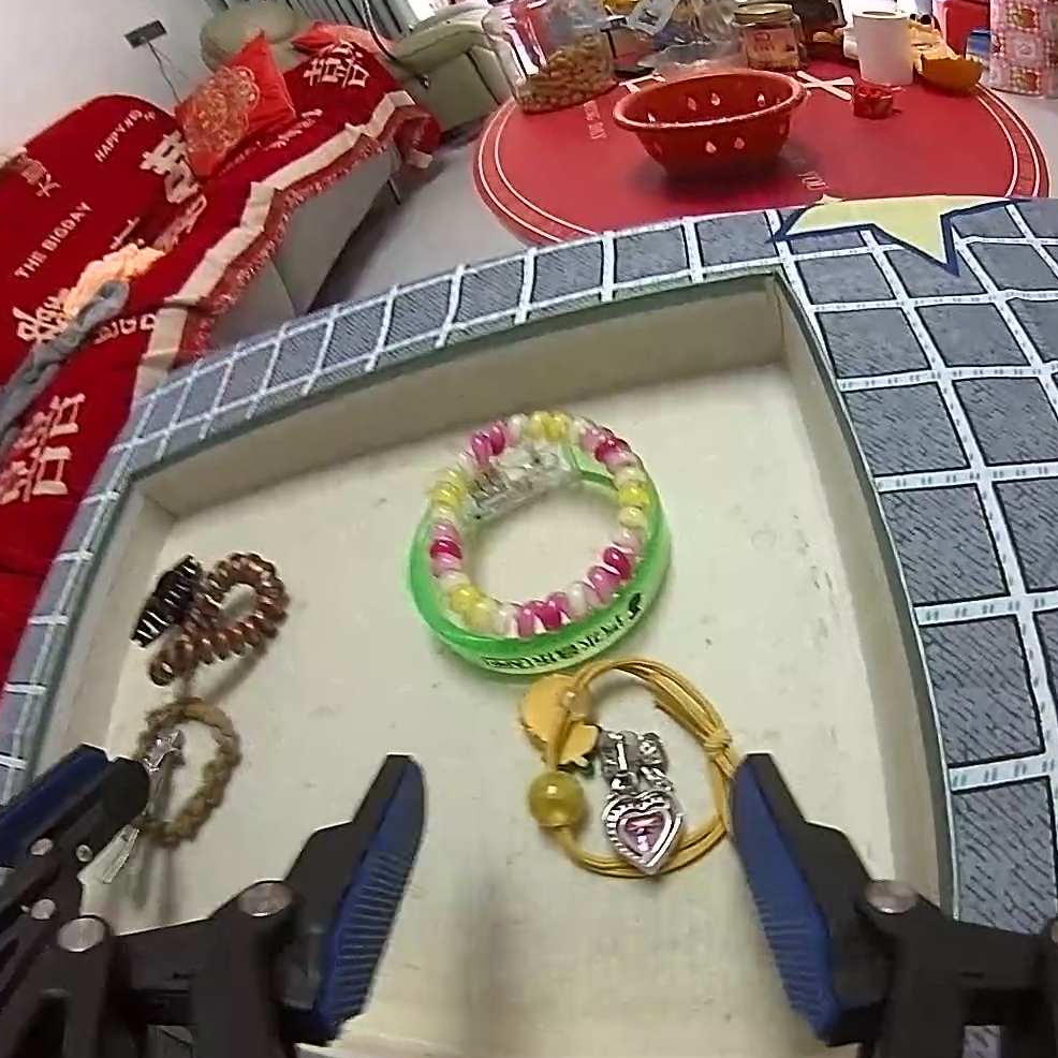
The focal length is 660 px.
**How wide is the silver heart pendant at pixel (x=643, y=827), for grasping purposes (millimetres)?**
Probably around 17 mm.

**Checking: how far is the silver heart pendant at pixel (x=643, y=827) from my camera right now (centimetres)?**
Roughly 14.1 cm from the viewpoint.

